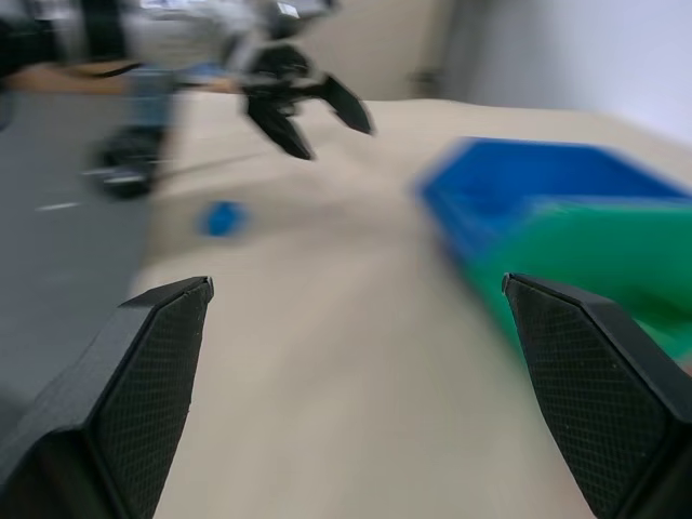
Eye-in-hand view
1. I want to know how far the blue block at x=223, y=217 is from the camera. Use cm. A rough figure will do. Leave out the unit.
34
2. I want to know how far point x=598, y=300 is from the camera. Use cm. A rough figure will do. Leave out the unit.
8
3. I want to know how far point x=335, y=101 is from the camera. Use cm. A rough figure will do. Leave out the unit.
39
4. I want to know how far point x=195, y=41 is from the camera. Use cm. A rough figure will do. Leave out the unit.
32
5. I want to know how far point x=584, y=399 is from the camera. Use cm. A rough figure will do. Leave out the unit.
7
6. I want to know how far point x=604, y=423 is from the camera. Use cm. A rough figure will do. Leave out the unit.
7
